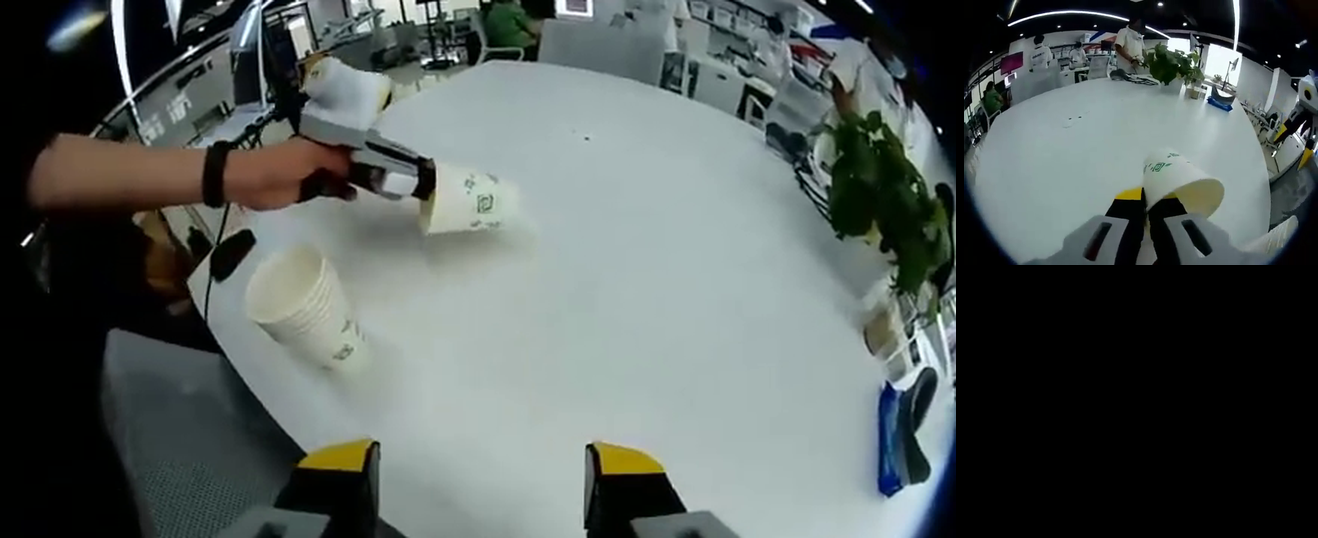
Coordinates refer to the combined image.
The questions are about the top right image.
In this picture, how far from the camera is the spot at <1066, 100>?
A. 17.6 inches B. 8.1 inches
A

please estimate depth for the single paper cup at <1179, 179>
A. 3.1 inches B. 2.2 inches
A

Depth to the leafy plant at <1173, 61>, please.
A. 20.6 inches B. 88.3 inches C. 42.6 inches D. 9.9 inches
A

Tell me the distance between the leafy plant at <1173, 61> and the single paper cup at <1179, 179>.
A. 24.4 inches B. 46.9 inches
A

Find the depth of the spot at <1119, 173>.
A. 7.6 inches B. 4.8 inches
A

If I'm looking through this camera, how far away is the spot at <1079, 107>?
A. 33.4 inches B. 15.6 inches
B

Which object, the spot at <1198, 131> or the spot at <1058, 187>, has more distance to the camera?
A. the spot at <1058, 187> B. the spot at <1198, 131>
B

